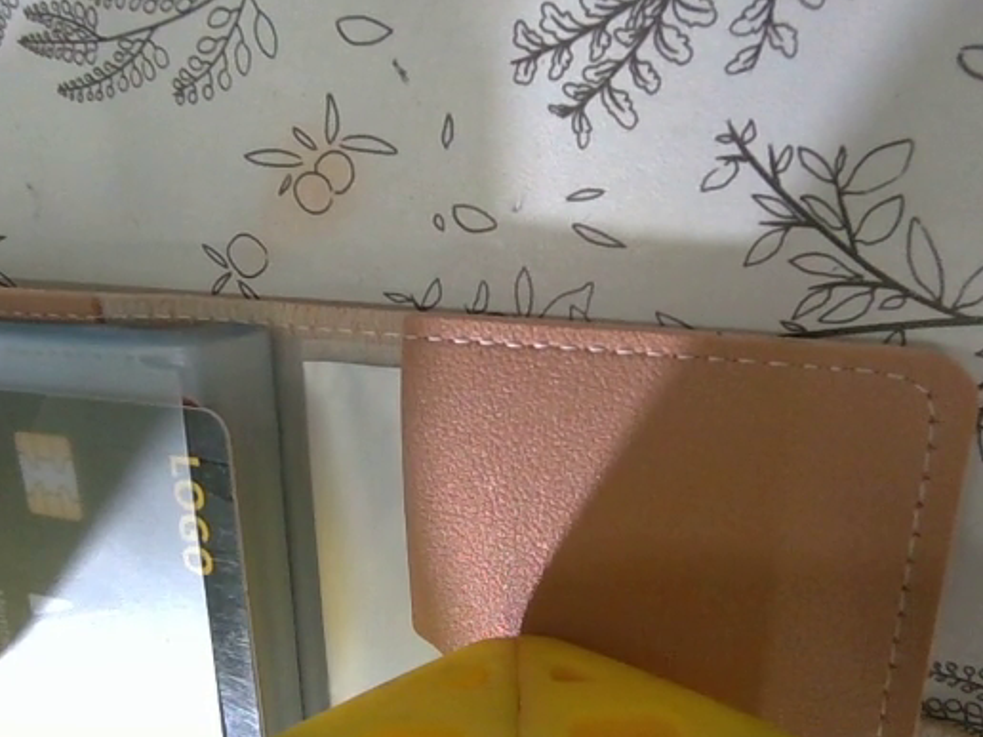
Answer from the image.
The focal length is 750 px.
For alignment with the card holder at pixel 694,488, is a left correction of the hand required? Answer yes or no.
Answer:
no
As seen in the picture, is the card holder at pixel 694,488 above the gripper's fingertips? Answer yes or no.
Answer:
yes
